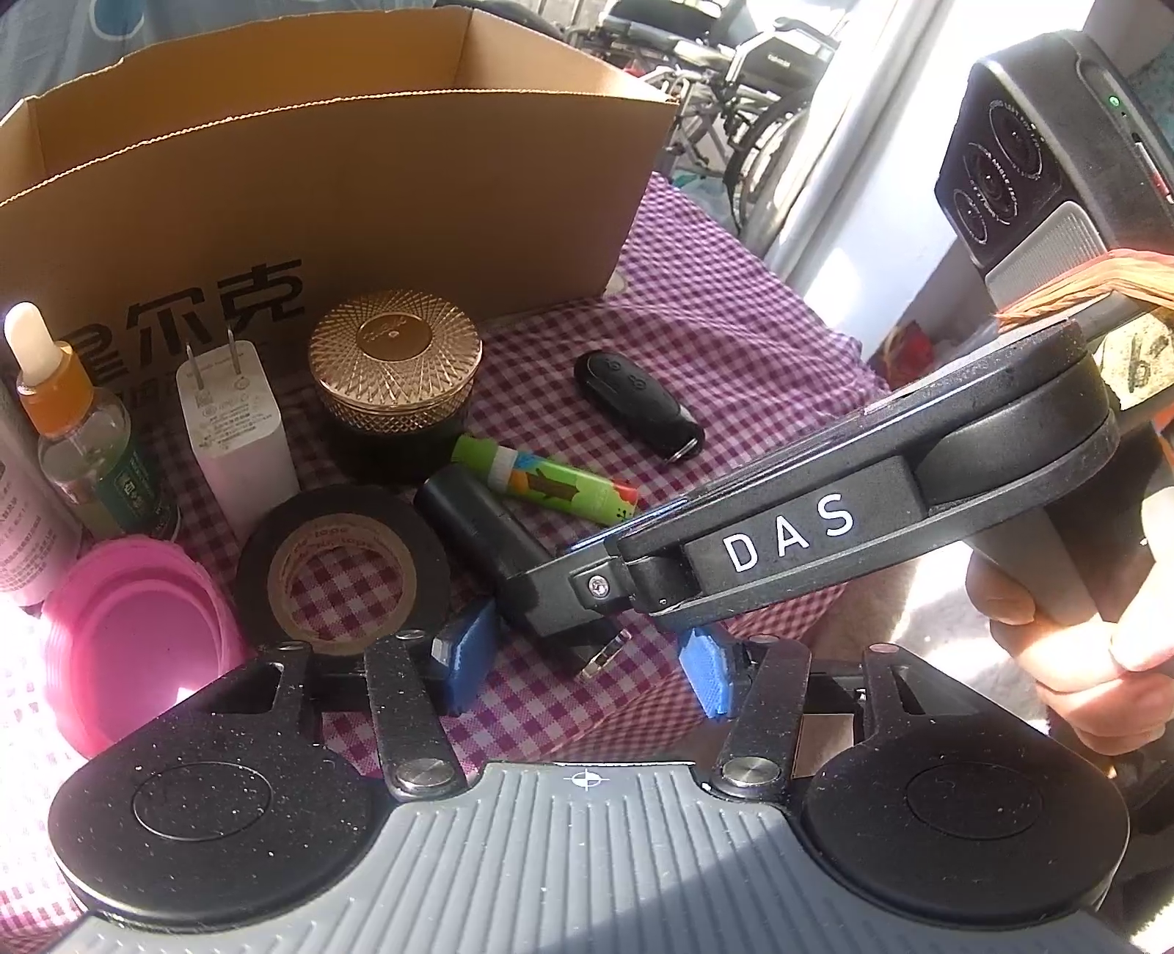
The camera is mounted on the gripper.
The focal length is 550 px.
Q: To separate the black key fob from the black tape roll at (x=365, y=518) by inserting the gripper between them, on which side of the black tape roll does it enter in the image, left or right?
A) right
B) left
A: A)
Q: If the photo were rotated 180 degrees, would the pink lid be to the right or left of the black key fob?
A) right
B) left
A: A)
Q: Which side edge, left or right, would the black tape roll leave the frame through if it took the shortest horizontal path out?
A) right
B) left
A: B)
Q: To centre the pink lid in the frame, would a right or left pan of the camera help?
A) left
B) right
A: A)
